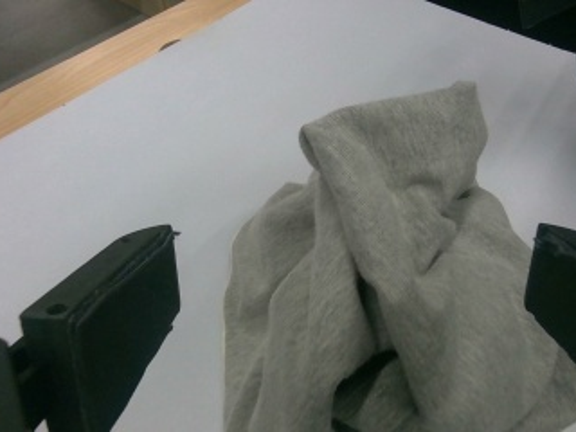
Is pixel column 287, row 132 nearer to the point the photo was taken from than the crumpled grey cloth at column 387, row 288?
nope
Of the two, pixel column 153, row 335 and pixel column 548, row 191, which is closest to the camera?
pixel column 153, row 335
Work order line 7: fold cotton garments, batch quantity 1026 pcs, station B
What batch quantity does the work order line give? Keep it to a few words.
1026 pcs
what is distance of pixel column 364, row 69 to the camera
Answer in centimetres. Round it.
about 40 cm
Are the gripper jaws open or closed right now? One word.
Open
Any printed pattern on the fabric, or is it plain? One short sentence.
It's plain, with a slightly heathered knit look and no print.
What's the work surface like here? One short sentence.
It's a smooth white tabletop with light wood along one edge.
